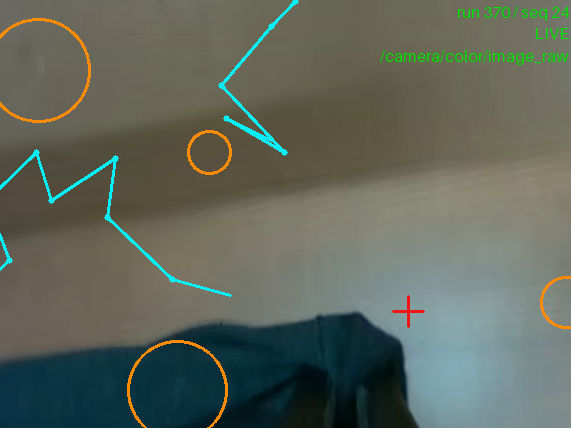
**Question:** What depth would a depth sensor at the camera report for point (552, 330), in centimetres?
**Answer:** 40.8 centimetres

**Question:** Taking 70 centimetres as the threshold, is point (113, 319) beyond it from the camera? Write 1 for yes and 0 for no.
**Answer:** 0

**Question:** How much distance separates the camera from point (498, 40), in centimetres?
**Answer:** 33.1 centimetres

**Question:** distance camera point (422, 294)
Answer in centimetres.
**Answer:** 45.0 centimetres

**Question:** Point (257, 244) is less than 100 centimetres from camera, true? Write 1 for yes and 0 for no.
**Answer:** 1

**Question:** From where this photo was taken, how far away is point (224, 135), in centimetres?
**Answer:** 42.6 centimetres

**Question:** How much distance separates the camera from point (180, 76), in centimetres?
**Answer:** 35.8 centimetres

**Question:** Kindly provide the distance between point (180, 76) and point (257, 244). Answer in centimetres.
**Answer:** 20.4 centimetres

